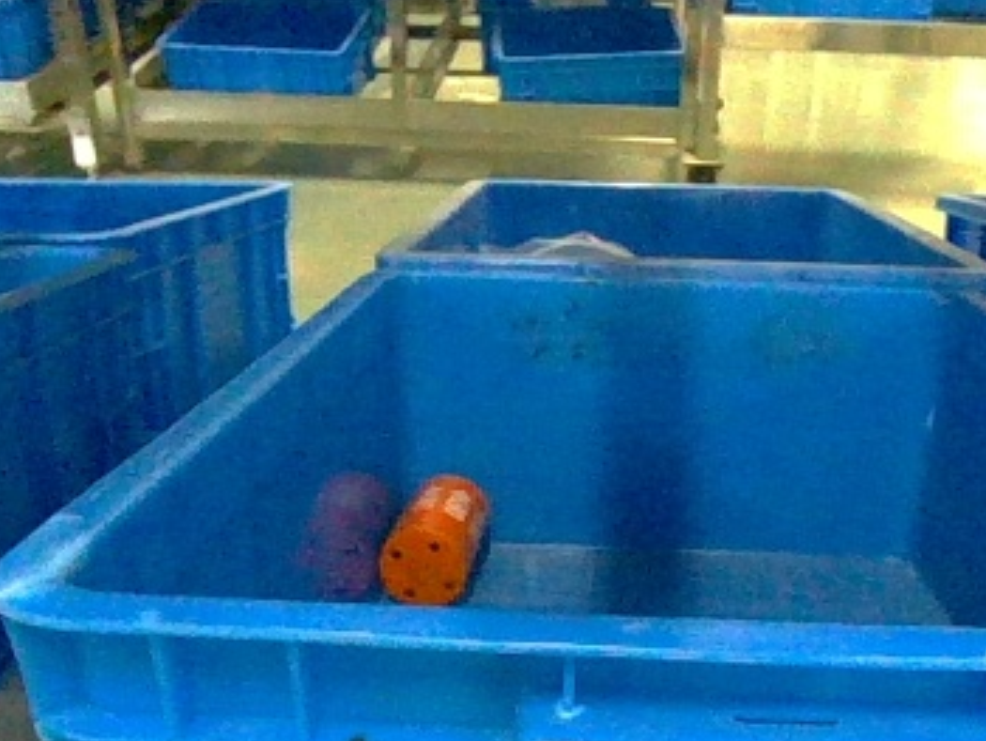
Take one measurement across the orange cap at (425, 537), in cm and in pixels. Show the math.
Actual size ≈ 4.3 cm
Edge pixels: (395, 528), (478, 554)
Apparent size = √((478 - 395)² + (554 - 528)²) = 87 px
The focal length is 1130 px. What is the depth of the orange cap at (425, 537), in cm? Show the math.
Depth = focal length × actual size / apparent size = 1130 × 4.3 / 87 = 55.9 cm
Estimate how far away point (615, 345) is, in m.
0.607
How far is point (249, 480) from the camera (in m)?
0.356
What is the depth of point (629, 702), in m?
0.216
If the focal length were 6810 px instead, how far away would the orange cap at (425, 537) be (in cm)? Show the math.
Depth = focal length × actual size / apparent size = 6810 × 4.3 / 87 = 336.6 cm
